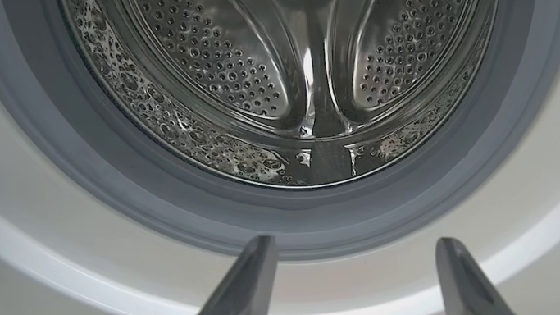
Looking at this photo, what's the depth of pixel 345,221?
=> Depth: 11.8 inches.
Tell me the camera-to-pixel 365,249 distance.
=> It's about 12.3 inches away.
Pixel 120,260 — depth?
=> About 12.8 inches.
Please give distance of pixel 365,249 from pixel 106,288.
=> Straight line: 8.0 inches.
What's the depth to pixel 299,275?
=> It's 13.0 inches away.
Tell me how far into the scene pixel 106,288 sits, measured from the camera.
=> About 13.0 inches from the camera.
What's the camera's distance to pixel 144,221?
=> I'd say 12.2 inches.
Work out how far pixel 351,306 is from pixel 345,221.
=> Approximately 3.4 inches.
